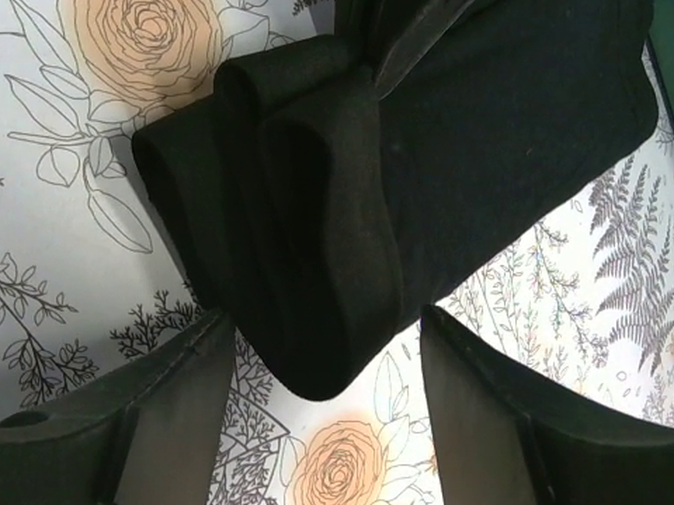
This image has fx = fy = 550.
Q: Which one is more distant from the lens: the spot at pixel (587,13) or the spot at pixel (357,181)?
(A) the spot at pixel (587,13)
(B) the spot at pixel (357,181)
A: A
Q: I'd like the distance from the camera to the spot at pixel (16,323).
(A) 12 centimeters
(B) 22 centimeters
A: A
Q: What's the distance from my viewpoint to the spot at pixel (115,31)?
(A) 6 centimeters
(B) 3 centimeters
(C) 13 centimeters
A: C
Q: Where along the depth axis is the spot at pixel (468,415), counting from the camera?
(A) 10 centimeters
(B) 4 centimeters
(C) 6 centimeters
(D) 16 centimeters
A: A
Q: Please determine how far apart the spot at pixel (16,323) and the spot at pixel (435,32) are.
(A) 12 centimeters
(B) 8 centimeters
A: A
